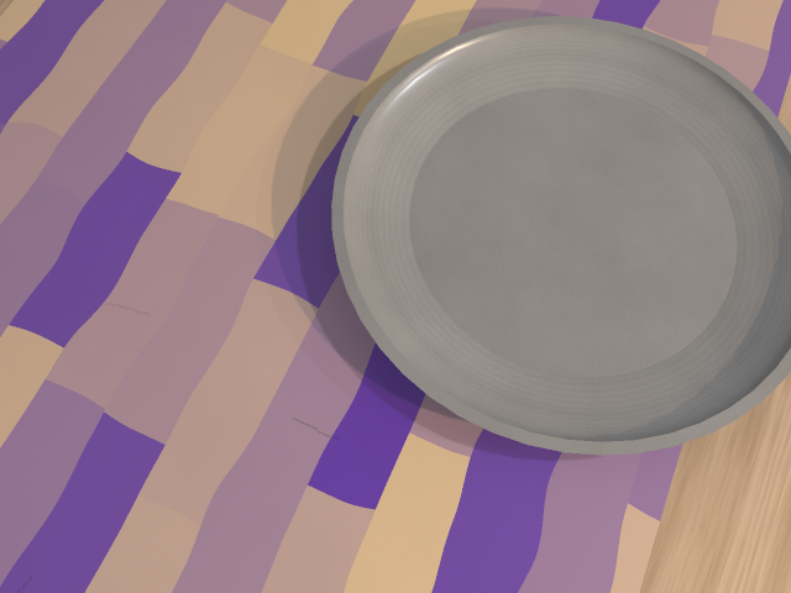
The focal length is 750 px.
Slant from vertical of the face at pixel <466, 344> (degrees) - 76 degrees
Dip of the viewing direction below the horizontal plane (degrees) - 67 degrees
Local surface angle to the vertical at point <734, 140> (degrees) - 72 degrees
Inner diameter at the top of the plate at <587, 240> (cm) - 17 cm
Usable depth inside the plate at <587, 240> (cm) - 1 cm
